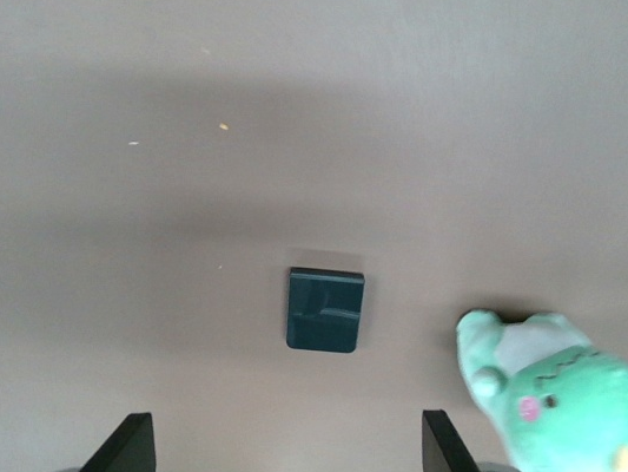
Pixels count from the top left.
* **the black phone @ x=325, y=310 left/right from fingers (centimetres; positive means left):** -2.0
* **the green plush toy @ x=562, y=406 sideways correction (centimetres; positive means left):** -17.3
* **distance camera to the black phone @ x=325, y=310 (centimetres):** 44.5
* **the green plush toy @ x=562, y=406 along-axis offset from the jaw tips (centimetres):** 12.8
